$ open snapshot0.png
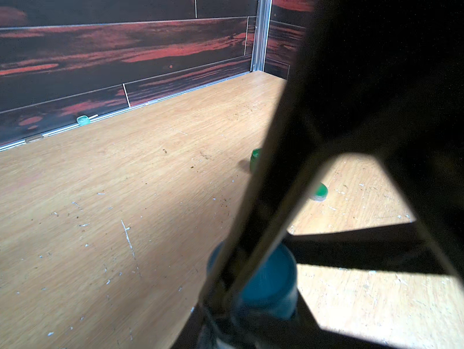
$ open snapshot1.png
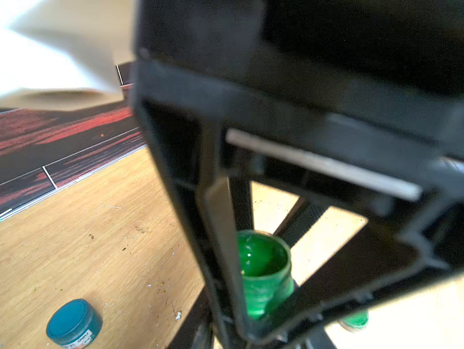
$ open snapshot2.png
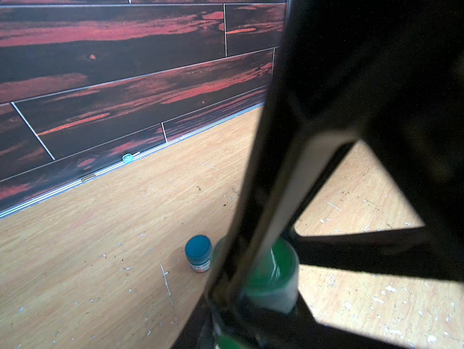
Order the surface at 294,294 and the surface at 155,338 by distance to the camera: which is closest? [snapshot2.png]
surface at 294,294
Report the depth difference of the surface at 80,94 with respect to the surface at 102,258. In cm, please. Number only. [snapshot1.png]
-21.7
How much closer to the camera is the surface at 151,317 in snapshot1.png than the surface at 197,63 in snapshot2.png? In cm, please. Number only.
27.2
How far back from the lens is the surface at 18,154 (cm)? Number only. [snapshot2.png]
36.1
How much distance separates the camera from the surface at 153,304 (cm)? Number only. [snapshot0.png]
19.9
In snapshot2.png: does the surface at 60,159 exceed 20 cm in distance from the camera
Yes
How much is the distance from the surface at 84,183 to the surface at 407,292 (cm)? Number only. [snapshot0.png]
44.5
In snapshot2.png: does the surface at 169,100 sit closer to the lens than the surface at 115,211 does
No
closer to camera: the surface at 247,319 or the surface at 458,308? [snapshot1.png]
surface at 247,319
